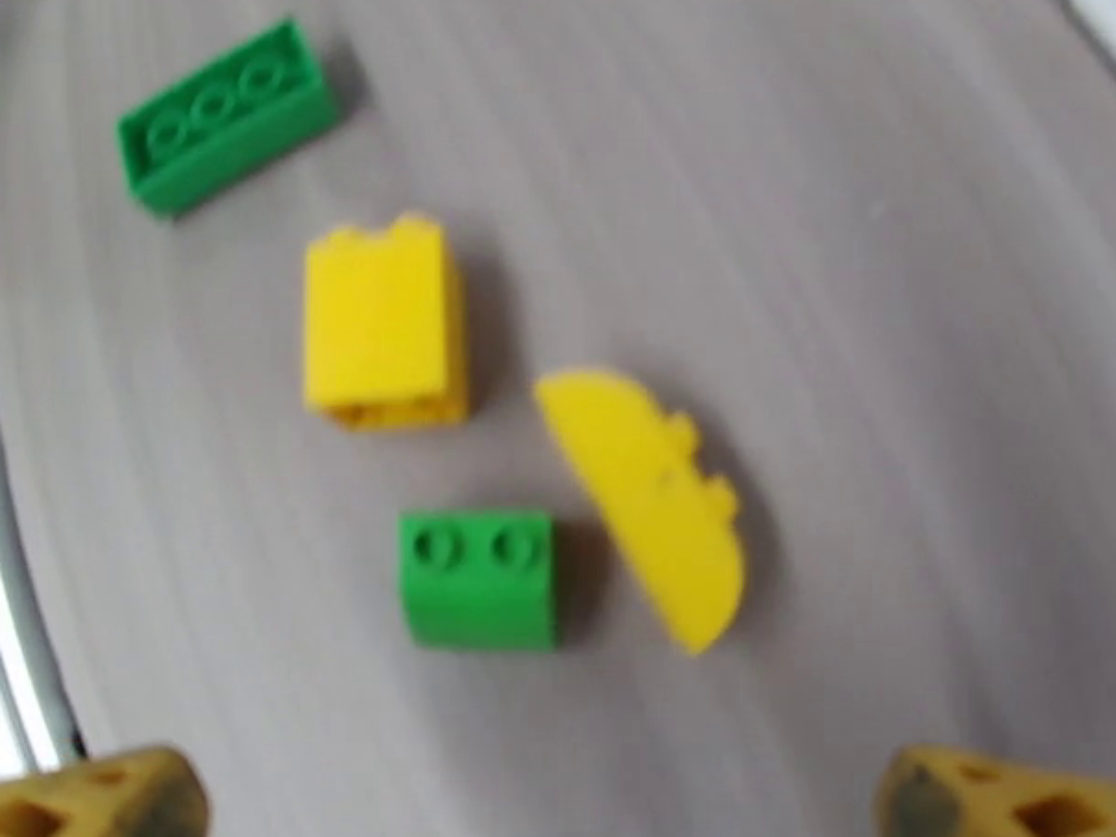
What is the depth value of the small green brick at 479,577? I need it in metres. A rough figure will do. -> It's about 0.15 m away.
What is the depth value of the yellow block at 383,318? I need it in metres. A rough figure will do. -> It's about 0.16 m away.
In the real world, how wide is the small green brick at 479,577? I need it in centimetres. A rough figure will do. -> 3 cm, roughly.
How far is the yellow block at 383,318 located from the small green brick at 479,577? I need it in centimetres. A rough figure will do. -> roughly 6 cm
